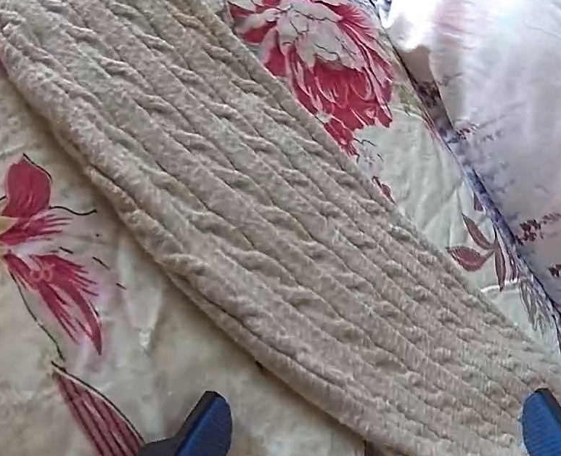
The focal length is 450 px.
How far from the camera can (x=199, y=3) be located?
0.588ft

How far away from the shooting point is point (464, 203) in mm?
275

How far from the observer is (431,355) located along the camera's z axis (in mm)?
196

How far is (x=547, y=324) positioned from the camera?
0.953ft

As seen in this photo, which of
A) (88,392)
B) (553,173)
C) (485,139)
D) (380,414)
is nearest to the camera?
(88,392)

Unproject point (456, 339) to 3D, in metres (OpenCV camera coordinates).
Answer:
(0.091, 0.058, 0.214)

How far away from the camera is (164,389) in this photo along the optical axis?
116 mm

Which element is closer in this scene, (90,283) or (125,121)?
(90,283)

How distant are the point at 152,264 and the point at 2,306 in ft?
0.160

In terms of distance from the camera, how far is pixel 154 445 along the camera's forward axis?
9.1cm

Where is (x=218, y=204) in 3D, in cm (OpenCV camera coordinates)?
(-2.2, -0.8, 15.2)

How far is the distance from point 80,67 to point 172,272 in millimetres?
77

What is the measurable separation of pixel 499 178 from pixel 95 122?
0.853ft

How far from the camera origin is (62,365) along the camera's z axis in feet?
0.329

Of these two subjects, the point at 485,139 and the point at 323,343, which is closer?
the point at 323,343

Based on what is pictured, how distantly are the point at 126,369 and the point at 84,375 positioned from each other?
13 millimetres

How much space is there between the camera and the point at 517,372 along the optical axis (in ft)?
0.776

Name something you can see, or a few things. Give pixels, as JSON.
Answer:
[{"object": "beige cable-knit sweater", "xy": [208, 188]}]
